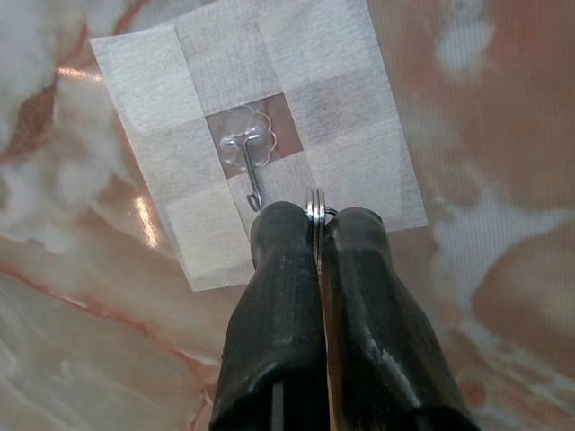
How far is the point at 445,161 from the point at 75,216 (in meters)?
0.163

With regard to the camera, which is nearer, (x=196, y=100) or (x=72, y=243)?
(x=196, y=100)

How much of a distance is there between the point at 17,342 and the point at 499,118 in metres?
0.267

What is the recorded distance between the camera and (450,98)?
0.404ft

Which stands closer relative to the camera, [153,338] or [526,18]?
[526,18]

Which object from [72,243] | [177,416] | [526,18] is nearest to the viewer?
[526,18]

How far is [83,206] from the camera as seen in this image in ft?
0.555

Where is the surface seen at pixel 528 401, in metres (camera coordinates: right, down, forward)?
(0.107, 0.083, 0.163)

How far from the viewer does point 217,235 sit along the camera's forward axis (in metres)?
0.159

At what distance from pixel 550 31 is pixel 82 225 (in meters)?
0.198

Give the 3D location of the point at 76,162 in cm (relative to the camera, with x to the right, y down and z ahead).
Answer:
(-9.4, -2.3, 16.2)

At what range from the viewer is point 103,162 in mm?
159

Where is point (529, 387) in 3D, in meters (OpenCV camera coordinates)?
(0.106, 0.075, 0.160)

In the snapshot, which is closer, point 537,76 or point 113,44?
point 537,76

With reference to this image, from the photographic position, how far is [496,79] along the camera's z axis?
11.9 cm

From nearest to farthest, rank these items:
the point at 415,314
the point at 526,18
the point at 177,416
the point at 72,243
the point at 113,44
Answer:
the point at 415,314 < the point at 526,18 < the point at 113,44 < the point at 72,243 < the point at 177,416

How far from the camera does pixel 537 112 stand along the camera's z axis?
0.121 meters

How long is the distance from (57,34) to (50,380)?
19.2 centimetres

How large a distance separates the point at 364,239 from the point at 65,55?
0.141 meters

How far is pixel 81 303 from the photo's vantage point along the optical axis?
190 mm

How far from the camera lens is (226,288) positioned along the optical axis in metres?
0.168

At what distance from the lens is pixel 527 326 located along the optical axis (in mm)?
149
